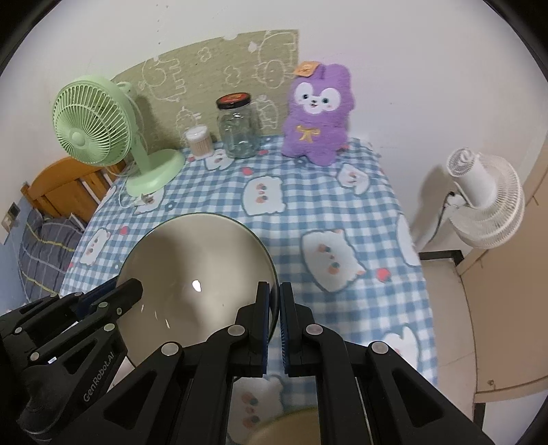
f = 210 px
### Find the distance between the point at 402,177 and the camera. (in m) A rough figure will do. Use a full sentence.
The point at 402,177 appears at a camera distance of 0.56 m.

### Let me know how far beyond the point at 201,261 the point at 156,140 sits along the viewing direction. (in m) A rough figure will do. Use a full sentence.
The depth offset of the point at 156,140 relative to the point at 201,261 is 0.33 m.

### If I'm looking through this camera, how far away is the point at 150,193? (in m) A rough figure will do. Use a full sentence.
From the viewpoint of this photo, the point at 150,193 is 0.42 m away.

